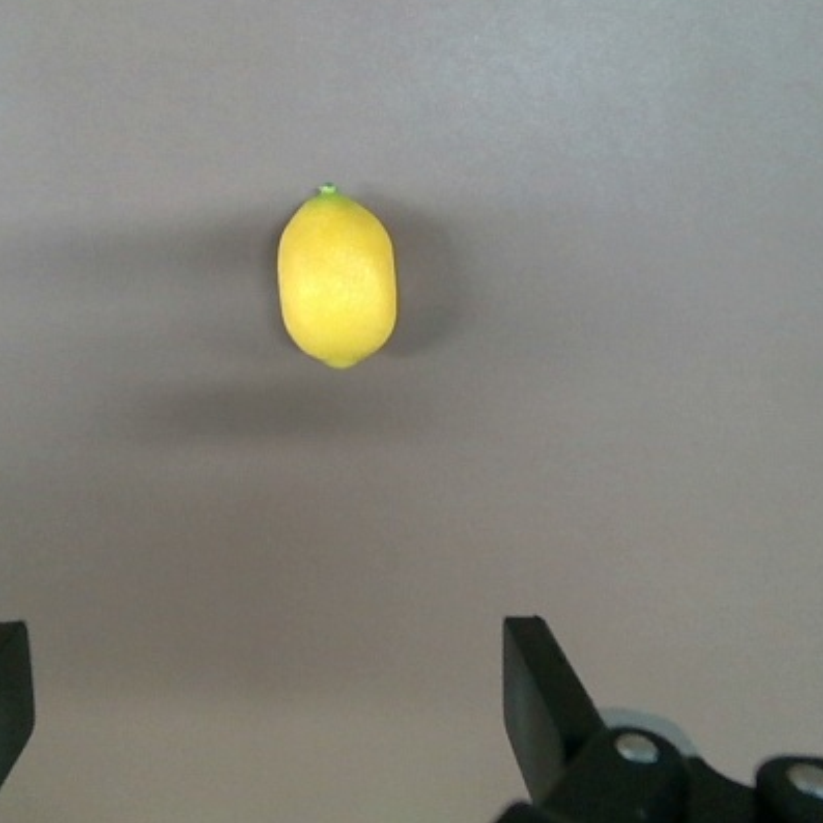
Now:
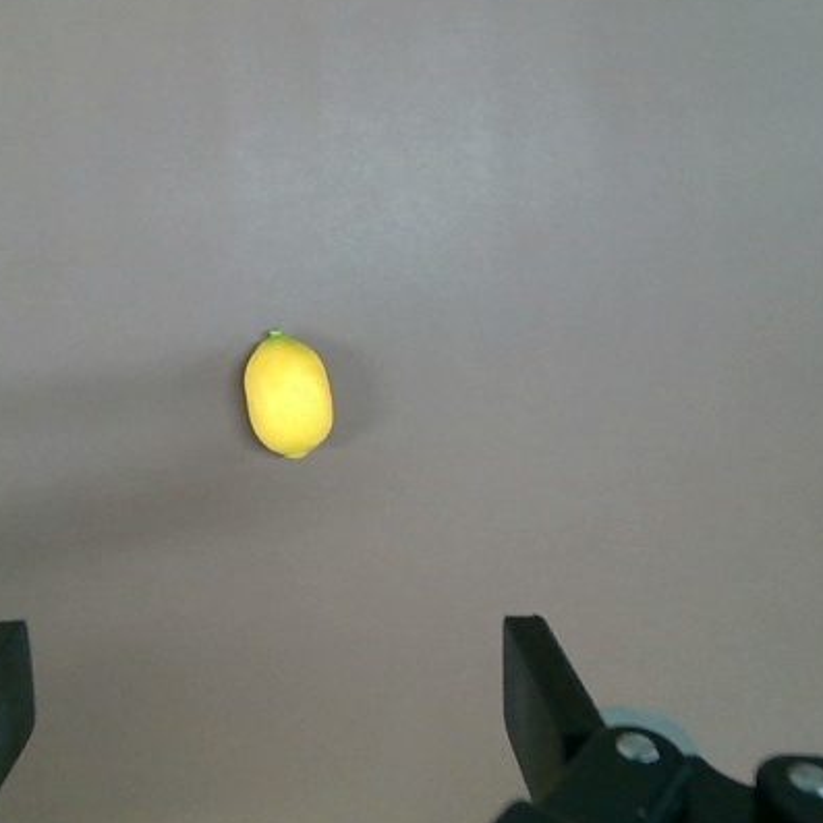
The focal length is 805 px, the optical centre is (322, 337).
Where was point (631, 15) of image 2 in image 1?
out of view
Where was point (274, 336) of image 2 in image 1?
[324, 195]
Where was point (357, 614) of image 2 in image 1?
[410, 572]
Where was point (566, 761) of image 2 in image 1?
on the gripper
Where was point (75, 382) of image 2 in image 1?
[70, 235]
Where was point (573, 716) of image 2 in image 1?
on the gripper
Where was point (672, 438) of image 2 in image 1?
out of view
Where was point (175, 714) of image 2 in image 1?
[177, 650]
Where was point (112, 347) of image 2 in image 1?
[117, 192]
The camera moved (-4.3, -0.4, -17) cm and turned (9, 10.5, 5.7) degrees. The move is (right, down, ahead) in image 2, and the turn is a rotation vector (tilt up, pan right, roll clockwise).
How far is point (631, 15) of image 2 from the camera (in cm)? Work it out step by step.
In image 1: out of view, so can't triangulate
Depth by eye ≈ 59.6 cm
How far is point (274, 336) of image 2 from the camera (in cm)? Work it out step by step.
In image 1: (324, 195)
Lens distortion: small
With the camera's turn undone = (324, 195) rotated by (-9, -10.5, -5.7) degrees = (168, 330)
Shift in x = 168 - 274 = -106 px
Pixels from centre = 168 - 322 = -154 px
Depth = (focal length × move right - pixels from centre × move ahead) / shift = (805 × (-4.3) - (-154) × (-17)) / (-106) = (-3461.5 - 2618) / (-106) = -6079.5 / (-106) = 57.4 cm
